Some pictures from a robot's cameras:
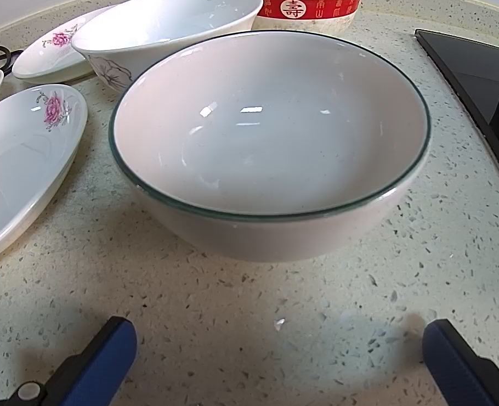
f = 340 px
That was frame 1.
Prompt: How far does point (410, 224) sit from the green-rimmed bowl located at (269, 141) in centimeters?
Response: 7.1 centimeters

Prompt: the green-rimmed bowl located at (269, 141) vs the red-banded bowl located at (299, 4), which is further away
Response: the red-banded bowl

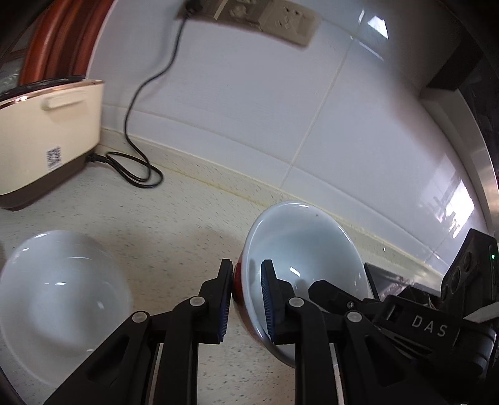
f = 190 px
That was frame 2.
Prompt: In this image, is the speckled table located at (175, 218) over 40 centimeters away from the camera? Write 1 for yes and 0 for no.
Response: 0

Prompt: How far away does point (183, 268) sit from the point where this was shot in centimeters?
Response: 20.5 centimeters

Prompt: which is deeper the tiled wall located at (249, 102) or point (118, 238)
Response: the tiled wall located at (249, 102)

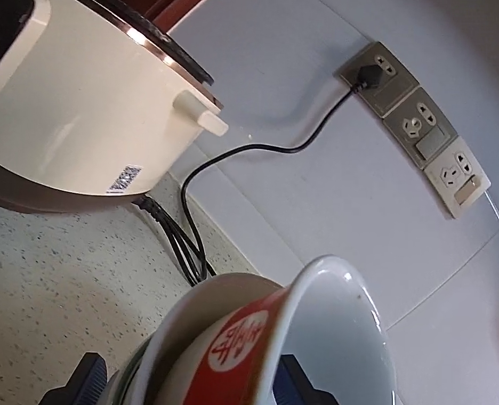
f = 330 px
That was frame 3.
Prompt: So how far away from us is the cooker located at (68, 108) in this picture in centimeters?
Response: 17.5 centimeters

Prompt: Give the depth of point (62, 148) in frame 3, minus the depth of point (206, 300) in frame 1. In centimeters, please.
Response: 6.9 centimeters

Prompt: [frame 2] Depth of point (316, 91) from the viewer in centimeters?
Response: 26.6 centimeters

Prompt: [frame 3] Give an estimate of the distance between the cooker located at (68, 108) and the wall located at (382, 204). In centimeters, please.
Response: 39.2 centimeters

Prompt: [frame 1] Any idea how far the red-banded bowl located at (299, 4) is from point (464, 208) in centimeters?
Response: 15.3 centimeters

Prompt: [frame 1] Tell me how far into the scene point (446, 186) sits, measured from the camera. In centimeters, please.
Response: 14.6 centimeters

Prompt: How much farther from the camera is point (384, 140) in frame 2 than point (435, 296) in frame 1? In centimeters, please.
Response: 17.6 centimeters

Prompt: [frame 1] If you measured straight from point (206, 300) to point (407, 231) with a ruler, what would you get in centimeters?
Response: 8.7 centimeters

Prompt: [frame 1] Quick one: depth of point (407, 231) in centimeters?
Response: 13.1 centimeters

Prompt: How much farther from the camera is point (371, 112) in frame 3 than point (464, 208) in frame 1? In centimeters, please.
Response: 28.9 centimeters

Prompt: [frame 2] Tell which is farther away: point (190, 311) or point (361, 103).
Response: point (361, 103)

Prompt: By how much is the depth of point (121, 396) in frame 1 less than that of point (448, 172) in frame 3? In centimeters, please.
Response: 31.0 centimeters

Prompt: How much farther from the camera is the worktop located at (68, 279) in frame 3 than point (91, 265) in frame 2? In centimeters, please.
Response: 5.6 centimeters

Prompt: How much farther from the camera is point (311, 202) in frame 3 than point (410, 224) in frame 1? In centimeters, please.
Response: 31.1 centimeters

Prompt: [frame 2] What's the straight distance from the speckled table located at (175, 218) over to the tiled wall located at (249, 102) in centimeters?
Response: 22.9 centimeters

